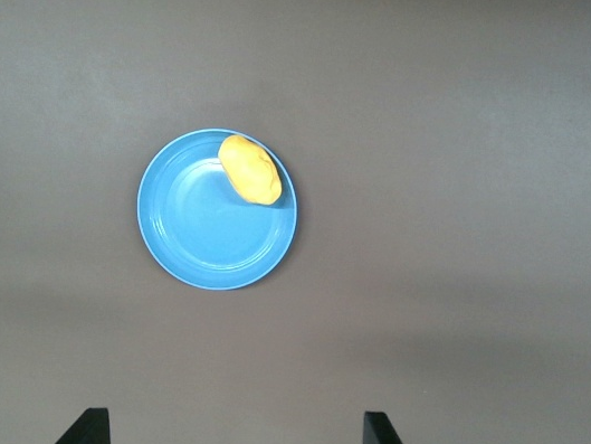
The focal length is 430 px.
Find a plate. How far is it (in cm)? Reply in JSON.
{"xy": [187, 227], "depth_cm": 56.2}
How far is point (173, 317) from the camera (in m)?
0.593
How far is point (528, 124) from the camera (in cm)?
52.1
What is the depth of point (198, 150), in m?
0.539
